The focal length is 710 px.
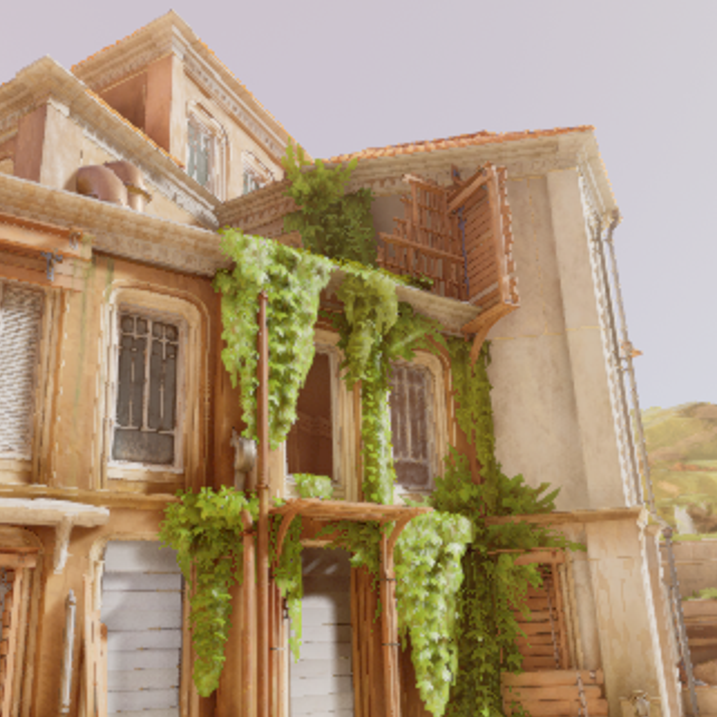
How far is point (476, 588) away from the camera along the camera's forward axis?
13007 millimetres

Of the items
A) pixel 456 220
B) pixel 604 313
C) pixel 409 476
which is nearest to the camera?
pixel 456 220

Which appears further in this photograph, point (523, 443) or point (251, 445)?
point (523, 443)

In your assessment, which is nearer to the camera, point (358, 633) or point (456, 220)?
point (358, 633)

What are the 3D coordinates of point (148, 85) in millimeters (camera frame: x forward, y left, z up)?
(18365, 5063, 6487)

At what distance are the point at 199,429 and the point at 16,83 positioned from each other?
7971 millimetres

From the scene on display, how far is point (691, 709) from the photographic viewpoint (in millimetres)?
14456

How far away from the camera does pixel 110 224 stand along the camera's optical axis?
1172 centimetres

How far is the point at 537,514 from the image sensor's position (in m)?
13.5

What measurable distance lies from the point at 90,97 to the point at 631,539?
13.5 metres

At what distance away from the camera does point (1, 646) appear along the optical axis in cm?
911

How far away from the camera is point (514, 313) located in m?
15.5

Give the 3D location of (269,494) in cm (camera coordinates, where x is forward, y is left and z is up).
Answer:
(1138, 143, -224)

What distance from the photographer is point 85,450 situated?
413 inches

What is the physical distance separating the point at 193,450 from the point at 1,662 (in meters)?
4.04

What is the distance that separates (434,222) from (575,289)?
3.38 m

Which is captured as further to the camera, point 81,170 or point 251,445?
point 81,170

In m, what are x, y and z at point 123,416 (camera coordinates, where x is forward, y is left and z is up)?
(11.44, 3.72, -0.98)

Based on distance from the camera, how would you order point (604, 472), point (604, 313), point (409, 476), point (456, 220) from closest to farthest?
point (604, 472) → point (456, 220) → point (604, 313) → point (409, 476)

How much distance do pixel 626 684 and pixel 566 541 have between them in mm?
2737

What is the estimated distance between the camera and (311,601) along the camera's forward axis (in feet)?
38.3

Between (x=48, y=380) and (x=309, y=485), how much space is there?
4504 mm

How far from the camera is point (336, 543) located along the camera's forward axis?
12.0 m
